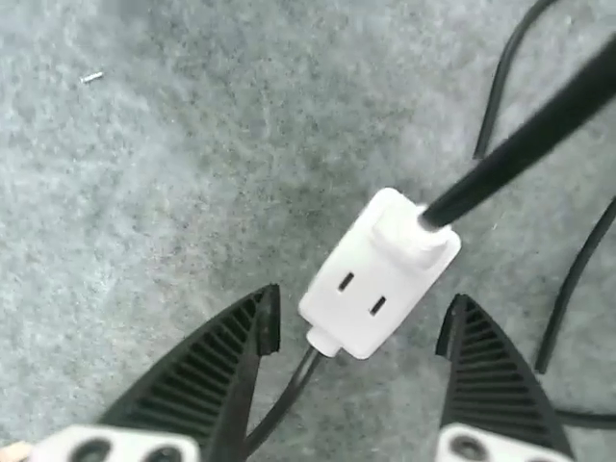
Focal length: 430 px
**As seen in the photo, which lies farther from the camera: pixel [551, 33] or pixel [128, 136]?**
Pixel [128, 136].

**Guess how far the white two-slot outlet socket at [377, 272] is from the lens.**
Around 12.0 centimeters.

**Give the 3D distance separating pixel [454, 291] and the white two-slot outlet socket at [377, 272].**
Around 4.1 centimeters.

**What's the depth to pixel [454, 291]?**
Around 14.7 centimeters.

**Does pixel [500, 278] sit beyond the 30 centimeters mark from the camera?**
No.

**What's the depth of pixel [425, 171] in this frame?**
Around 14.7 centimeters.

